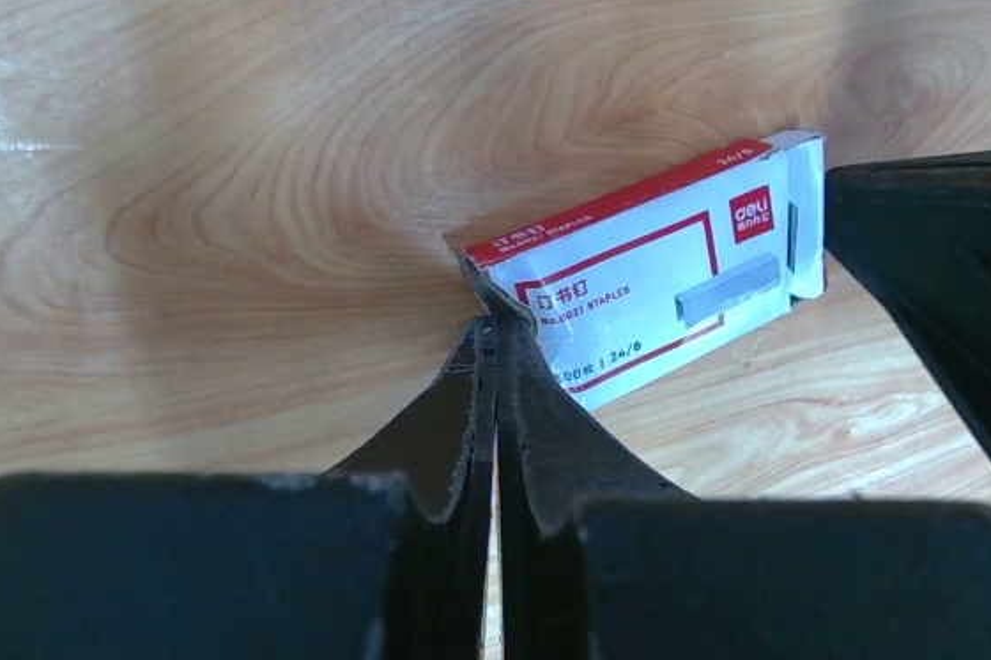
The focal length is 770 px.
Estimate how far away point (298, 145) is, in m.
0.128
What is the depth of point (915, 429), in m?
0.221
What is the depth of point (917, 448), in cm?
22.3
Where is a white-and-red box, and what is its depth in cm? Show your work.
Pixel: (650, 275)
Edges: (636, 182), (703, 354)
Apparent size = √((703 − 636)² + (354 − 182)²) = 185 px
True size ≈ 3.8 cm
Distance from the camera = focal length × true size / apparent size = 770 × 3.8 / 185 = 15.8 cm
